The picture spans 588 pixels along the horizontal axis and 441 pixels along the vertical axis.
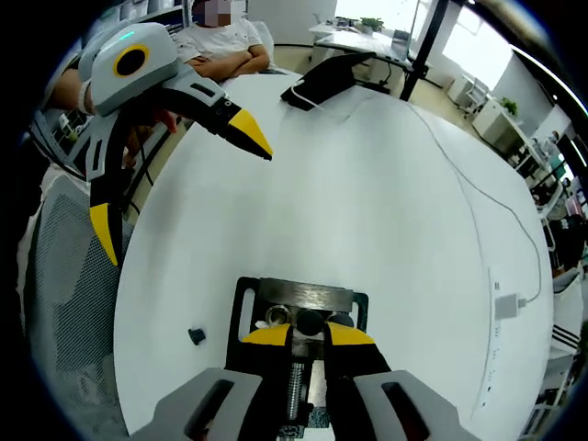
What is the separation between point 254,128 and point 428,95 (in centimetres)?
385.2

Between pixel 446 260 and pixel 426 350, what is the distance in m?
0.126

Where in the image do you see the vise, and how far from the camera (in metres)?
(245, 317), 0.176 metres

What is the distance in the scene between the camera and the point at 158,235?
0.201m

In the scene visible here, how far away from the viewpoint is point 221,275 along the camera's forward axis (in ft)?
0.631

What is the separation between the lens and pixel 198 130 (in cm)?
28.0

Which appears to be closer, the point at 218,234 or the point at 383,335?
the point at 383,335

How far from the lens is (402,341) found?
6.98 inches

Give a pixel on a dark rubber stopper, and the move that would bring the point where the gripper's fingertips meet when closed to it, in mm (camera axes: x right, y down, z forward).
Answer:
[310,322], offset (0, -2, -5)

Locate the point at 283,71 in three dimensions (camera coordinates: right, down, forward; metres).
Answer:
(-0.116, -0.896, 0.794)

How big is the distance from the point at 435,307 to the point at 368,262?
11.4cm

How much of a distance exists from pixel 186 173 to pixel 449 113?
12.040 feet

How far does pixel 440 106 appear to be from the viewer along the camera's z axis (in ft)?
6.948

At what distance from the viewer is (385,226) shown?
0.232 meters

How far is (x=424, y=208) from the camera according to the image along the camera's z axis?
0.251 m

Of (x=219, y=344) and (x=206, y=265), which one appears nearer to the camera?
(x=219, y=344)

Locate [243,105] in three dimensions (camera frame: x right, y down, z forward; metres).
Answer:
(-0.124, -0.259, 0.317)

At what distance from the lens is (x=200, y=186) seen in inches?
9.16

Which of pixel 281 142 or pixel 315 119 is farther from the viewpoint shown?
pixel 315 119
